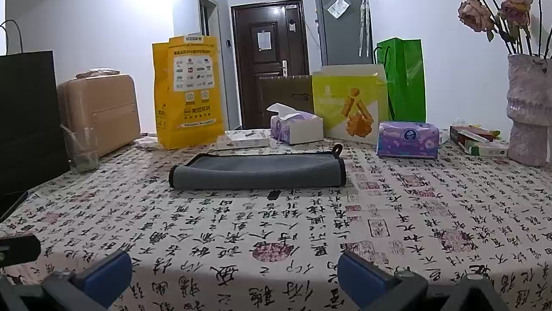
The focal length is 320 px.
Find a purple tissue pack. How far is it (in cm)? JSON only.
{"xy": [402, 139], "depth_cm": 59.2}
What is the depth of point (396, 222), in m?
0.36
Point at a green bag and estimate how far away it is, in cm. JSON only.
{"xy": [400, 56], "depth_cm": 69.4}
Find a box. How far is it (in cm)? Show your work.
Position in the image: (293, 128)
Opposite edges: (288, 143), (298, 111)
Size in the image = √((298 - 288)² + (143 - 111)²) = 34 px
Physical size ≈ 8.6 cm
Distance from the camera = focal length · physical size / size in the image = 320 · 8.6 / 34 = 80.9 cm
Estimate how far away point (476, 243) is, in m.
0.28
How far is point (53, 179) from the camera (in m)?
0.70
